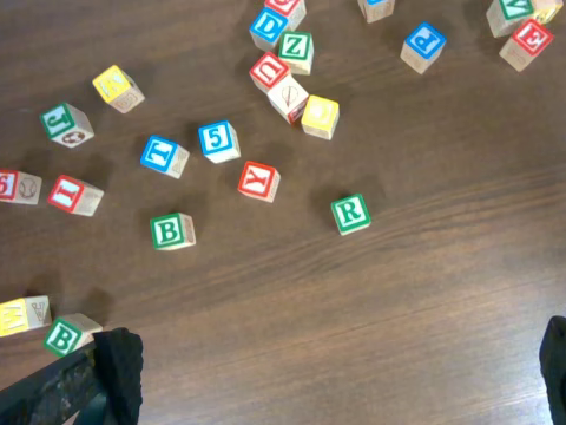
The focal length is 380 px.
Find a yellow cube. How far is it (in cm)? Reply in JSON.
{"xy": [24, 314], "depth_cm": 36.0}
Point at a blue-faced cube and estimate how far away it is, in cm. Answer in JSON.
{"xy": [165, 157], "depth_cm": 37.4}
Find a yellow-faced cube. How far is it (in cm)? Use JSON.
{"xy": [322, 108], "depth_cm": 37.2}
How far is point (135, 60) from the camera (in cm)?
42.3
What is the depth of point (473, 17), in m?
0.410
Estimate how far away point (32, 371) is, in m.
0.383
